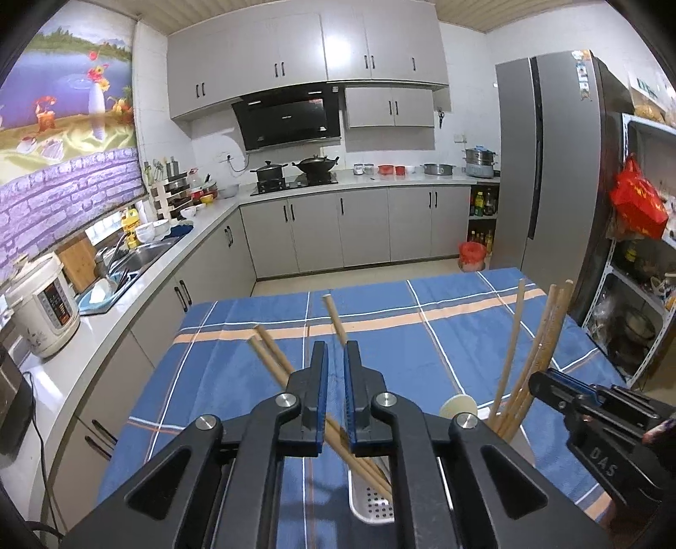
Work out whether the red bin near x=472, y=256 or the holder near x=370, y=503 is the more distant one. The red bin.
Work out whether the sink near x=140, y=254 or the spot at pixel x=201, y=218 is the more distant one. The spot at pixel x=201, y=218.
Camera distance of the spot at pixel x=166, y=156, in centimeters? Roughly 159.8 centimeters.
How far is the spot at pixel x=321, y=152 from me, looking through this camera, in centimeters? Roughly 224.1 centimeters.
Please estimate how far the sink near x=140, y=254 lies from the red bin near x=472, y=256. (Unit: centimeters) Roughly 237.5 centimeters.
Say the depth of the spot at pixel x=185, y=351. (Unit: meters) Roughly 0.415 meters.
